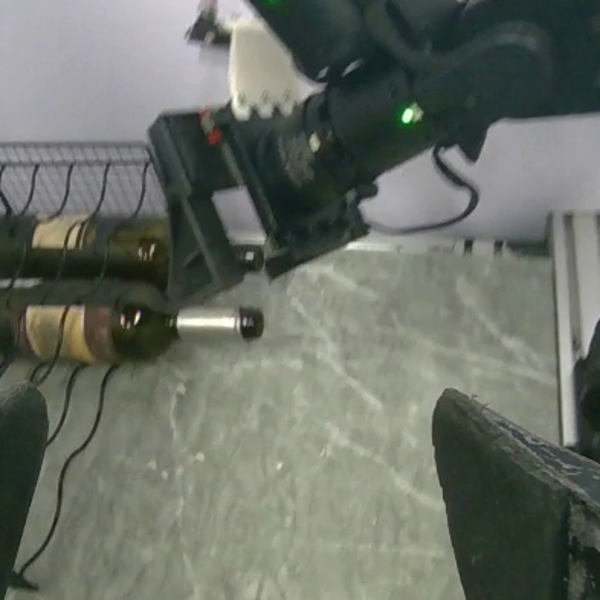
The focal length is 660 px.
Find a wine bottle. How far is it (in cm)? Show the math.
Location: (106, 322)
Edge pixels: (108, 283), (108, 362)
Apparent size = 362 - 283 = 79 px
Real size ~ 7.0 cm
Depth = focal length * real size / apparent size = 660 * 7.0 / 79 = 58.5 cm
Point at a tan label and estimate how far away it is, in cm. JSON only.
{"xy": [57, 234], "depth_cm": 64.8}
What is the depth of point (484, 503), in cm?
11.4
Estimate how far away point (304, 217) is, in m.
0.382
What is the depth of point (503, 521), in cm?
10.5
